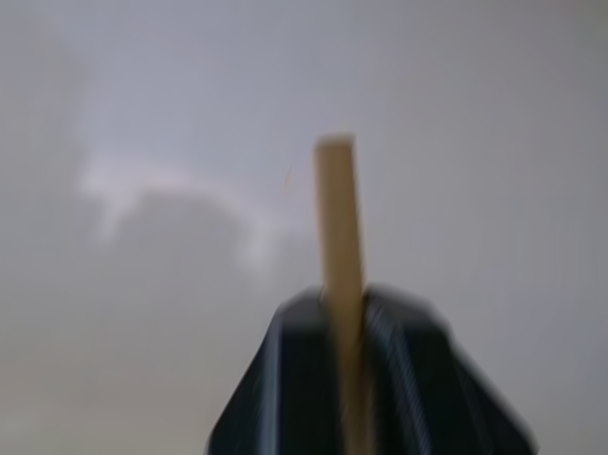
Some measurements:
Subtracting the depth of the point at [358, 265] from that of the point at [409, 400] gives -3.0 centimeters.
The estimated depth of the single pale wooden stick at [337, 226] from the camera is 9.8 centimeters.
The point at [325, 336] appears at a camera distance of 7.6 centimeters.
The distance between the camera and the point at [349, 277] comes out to 9.6 centimeters.
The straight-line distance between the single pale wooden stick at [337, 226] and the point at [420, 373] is 3.4 centimeters.
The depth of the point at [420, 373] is 7.1 centimeters.
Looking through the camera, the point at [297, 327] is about 7.8 centimeters away.
